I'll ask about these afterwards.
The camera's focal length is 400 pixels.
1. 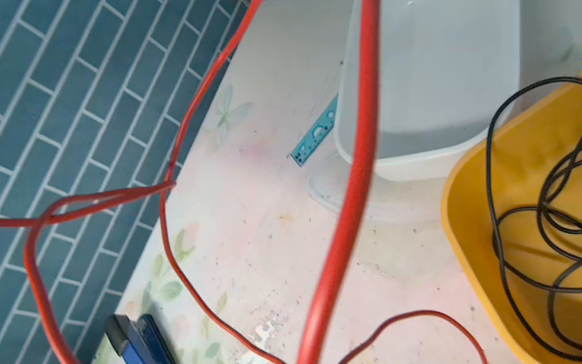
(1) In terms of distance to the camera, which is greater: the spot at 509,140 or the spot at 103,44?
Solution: the spot at 103,44
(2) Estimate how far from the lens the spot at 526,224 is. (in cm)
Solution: approximately 31.8 cm
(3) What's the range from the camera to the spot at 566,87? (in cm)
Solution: approximately 27.5 cm
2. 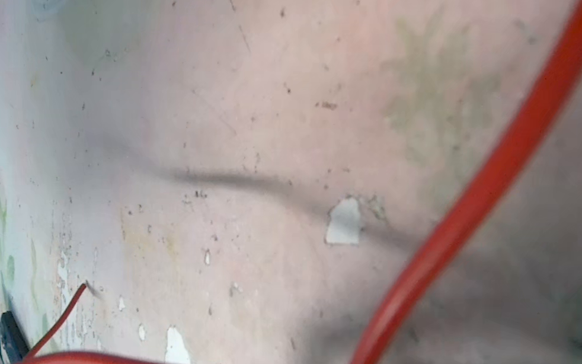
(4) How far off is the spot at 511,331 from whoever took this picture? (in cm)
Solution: approximately 6.7 cm
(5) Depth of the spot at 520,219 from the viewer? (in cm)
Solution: approximately 6.5 cm
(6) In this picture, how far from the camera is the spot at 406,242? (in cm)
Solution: approximately 8.0 cm
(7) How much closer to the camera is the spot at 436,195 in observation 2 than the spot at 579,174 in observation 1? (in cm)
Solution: 23.0 cm
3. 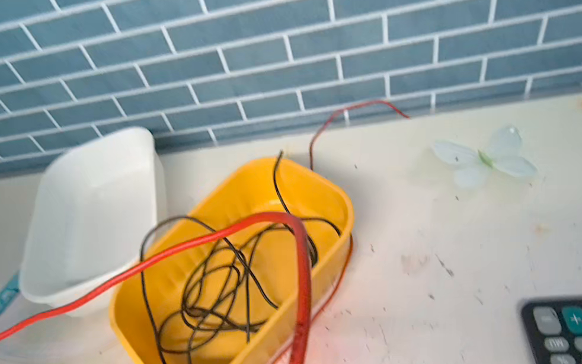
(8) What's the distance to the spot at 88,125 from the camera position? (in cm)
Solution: approximately 65.3 cm
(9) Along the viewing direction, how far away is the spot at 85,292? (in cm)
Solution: approximately 41.7 cm
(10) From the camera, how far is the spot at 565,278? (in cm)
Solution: approximately 37.5 cm
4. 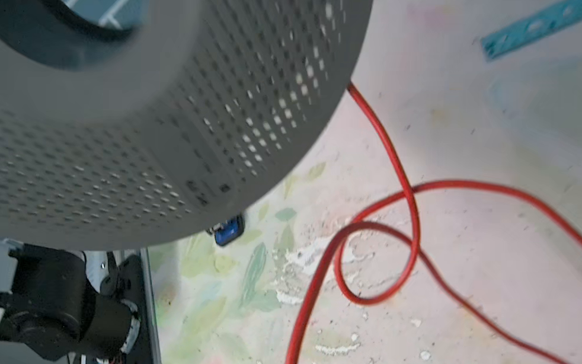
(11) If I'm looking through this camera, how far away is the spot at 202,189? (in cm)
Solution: approximately 16.1 cm
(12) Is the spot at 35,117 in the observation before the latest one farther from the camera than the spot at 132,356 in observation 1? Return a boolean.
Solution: true
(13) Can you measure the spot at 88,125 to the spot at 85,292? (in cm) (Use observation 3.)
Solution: approximately 32.6 cm
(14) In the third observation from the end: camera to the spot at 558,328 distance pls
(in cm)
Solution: approximately 6.2 cm
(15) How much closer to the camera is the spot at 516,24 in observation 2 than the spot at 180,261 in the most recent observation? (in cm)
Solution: 42.3 cm
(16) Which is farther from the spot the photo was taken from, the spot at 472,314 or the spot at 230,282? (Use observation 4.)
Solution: the spot at 230,282
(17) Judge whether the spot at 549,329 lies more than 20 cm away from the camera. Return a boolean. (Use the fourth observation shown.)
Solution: true
